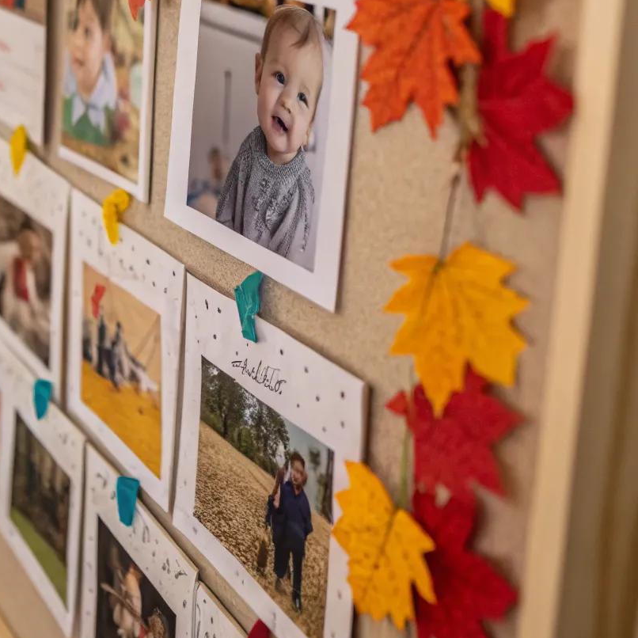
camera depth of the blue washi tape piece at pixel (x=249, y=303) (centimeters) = 64.0
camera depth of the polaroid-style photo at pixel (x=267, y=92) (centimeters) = 62.4
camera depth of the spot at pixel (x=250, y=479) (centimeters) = 65.9
